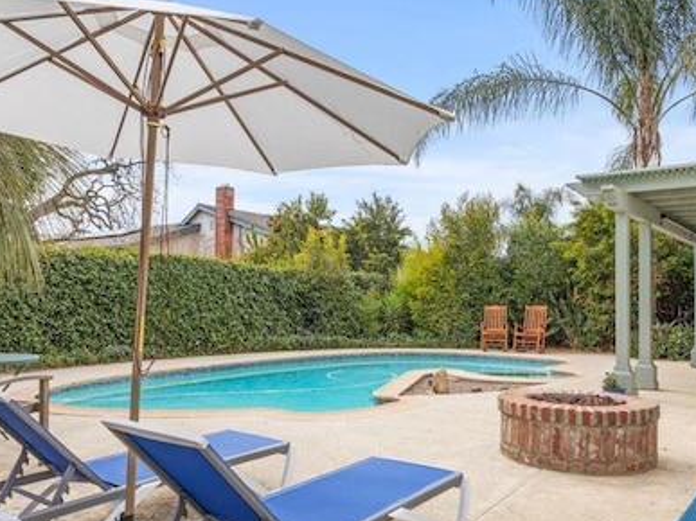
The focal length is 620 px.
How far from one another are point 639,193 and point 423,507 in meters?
6.53

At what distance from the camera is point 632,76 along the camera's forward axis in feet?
45.3

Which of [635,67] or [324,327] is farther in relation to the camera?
[324,327]

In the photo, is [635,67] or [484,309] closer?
[635,67]

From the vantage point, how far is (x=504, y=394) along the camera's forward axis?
17.6 feet

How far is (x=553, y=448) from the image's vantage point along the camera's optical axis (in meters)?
4.69

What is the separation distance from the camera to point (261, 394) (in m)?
10.7

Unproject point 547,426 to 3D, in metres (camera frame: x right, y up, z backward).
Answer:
(1.55, -1.30, -4.70)

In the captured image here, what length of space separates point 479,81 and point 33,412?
12.1 meters

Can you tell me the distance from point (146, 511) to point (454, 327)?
1424 cm

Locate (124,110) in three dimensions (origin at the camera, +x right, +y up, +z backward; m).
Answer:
(-1.37, 0.91, -3.96)

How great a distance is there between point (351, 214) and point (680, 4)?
793 inches

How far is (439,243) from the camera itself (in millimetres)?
17683

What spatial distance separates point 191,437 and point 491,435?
431 centimetres

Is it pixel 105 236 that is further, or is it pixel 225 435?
pixel 105 236

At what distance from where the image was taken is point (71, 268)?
12798mm

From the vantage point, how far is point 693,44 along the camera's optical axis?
42.2 ft

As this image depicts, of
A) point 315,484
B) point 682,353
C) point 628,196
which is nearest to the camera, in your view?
point 315,484

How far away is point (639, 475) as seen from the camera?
15.0 feet

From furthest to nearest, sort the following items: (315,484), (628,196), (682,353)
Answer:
(682,353), (628,196), (315,484)

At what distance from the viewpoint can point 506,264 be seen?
17106 millimetres

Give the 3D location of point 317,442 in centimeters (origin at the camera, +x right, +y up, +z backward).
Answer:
(-28, -170, -567)

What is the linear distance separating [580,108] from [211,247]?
2325 cm
